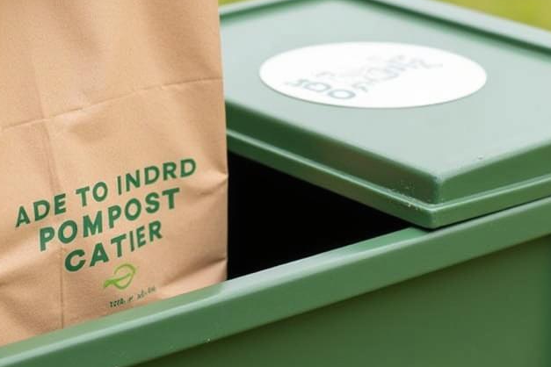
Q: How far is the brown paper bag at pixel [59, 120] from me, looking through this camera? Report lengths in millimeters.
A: About 1134 millimeters.
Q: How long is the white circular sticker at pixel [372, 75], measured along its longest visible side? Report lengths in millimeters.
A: About 137 millimeters.
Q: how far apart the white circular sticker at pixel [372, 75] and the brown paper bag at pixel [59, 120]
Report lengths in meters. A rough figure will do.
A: About 0.27 meters.
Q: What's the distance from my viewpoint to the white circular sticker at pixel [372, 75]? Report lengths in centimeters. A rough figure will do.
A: About 134 centimeters.
